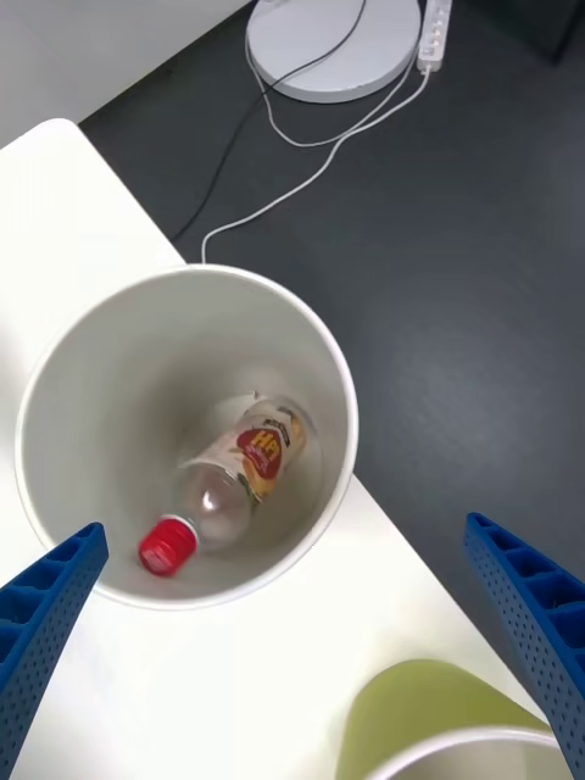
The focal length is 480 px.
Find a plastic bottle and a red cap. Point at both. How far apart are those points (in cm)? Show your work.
Plastic bottle: at (218, 496), depth ≈ 31.9 cm
Red cap: at (170, 542), depth ≈ 29.6 cm
Difference in the image plane ≈ 3.6 cm
Depth difference = 31.9 − 29.6 = 2.3 cm
Straight-line distance = √(difference in the image plane² + depth difference²) = √(3.6² + 2.3²) = 4.3 cm
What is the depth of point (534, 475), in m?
1.186
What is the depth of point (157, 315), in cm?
35.0
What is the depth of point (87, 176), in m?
0.647
